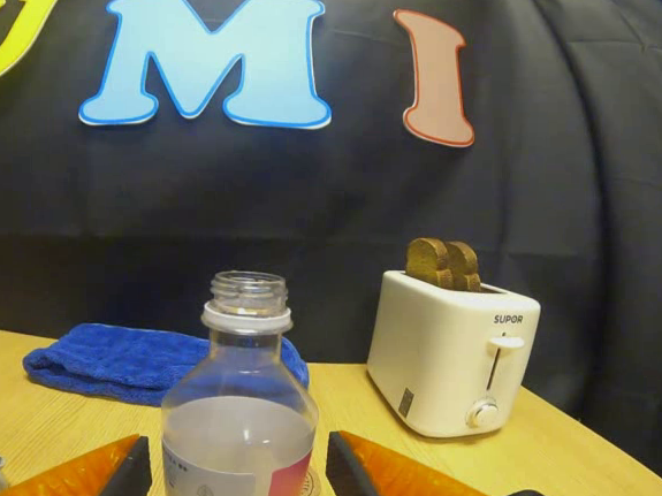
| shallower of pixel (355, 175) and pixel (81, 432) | Pixel (81, 432) |
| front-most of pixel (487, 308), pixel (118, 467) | Pixel (118, 467) |
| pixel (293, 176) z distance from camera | 48.8 centimeters |
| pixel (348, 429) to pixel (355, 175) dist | 37.3 centimeters |
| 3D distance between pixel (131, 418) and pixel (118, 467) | 22.8 centimeters |
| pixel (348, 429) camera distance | 32.2 centimeters |
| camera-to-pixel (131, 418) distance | 26.5 centimeters |
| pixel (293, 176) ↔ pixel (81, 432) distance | 42.6 centimeters |
